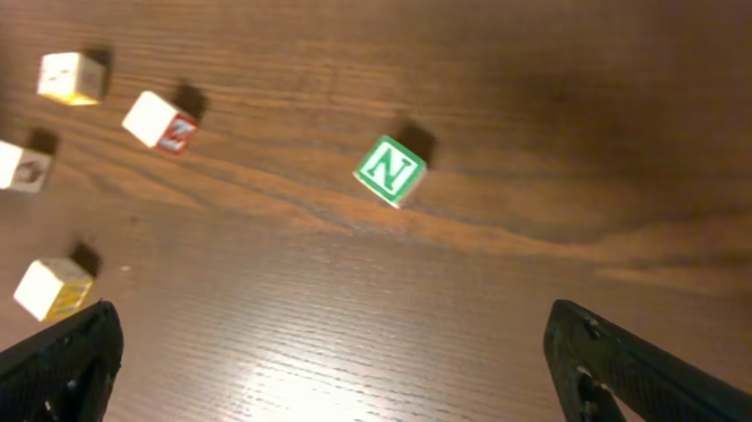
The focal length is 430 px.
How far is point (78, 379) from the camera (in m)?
0.082
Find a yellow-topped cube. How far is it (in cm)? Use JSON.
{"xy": [70, 71], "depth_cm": 30.9}
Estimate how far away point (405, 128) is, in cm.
27.2
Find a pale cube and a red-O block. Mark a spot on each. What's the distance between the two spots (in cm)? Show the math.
Pale cube: at (15, 165), depth ≈ 31.0 cm
Red-O block: at (158, 123), depth ≈ 28.3 cm
Gap in the image plane ≈ 11.9 cm
Depth gap = 31.0 − 28.3 = 2.7 cm
Straight-line distance = √(gap in the image plane² + depth gap²) = √(11.9² + 2.7²) = 12.2 cm
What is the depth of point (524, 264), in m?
0.243
